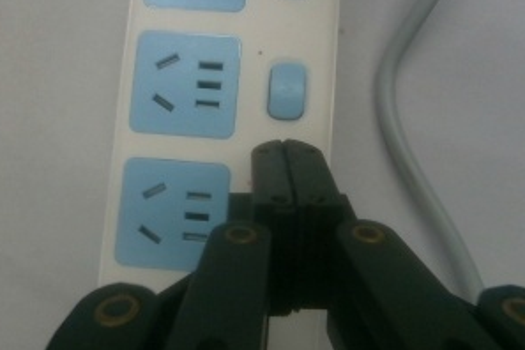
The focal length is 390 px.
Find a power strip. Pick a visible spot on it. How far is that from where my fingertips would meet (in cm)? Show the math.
Where the fingertips would meet: pixel (278, 167), depth ~ 11.2 cm
Power strip: pixel (227, 87), depth ~ 12.5 cm
Ahead = object depth - fingertip depth = 12.5 - 11.2 = 1.3 cm
Right of the fingertips ~ -1.6 cm
Down from the fingertips ~ -2.5 cm
Straight-line distance = sqrt(ahead**2 + right**2 + down**2) = sqrt(1.3**2 + (-1.6)**2 + (-2.5)**2) = 3.2 cm
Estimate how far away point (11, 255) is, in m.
0.150
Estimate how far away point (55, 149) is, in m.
0.153
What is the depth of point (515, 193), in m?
0.153
